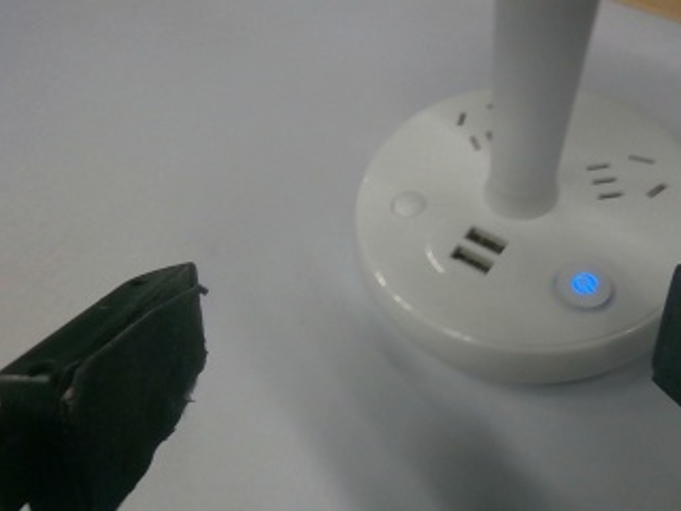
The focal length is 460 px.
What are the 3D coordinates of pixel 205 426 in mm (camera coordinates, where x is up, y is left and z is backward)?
(-61, 47, -168)

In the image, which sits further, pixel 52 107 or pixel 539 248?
pixel 52 107

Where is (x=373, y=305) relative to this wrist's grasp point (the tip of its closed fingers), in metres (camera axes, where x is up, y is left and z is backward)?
(-0.013, 0.006, -0.066)

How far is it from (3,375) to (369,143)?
0.615ft

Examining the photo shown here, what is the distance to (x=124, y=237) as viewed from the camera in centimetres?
22.7

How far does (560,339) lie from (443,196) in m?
0.062

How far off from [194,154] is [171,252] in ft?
0.201

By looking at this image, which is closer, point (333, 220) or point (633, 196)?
point (633, 196)

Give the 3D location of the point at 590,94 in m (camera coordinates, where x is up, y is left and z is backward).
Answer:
(0.062, -0.096, -0.169)

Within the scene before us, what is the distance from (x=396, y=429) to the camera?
15.1 cm

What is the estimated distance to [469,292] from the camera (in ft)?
0.454

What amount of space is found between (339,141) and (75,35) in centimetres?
24.4

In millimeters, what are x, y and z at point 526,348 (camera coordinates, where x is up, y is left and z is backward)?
(-26, -52, -126)

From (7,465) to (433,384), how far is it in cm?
12.2

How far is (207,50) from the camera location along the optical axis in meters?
0.301

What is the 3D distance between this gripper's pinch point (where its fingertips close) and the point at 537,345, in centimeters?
4.4

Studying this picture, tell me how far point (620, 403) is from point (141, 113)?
0.913 ft

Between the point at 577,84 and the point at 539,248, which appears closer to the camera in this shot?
the point at 577,84

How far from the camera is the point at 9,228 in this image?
24.9 centimetres

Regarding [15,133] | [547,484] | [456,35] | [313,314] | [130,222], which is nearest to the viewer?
[547,484]

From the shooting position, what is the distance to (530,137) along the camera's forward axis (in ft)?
0.400

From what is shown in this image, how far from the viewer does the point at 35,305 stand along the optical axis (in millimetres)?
217

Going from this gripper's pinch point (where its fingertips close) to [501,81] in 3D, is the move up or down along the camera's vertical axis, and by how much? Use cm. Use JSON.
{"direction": "up", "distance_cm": 5.1}

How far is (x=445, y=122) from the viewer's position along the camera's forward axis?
178mm

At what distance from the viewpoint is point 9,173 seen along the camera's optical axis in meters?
0.274

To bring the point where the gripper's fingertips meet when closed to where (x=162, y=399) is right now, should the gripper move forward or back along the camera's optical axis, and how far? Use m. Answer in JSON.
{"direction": "back", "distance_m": 0.034}

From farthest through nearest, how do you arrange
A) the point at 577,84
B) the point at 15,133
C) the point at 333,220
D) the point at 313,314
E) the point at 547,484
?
the point at 15,133
the point at 333,220
the point at 313,314
the point at 547,484
the point at 577,84
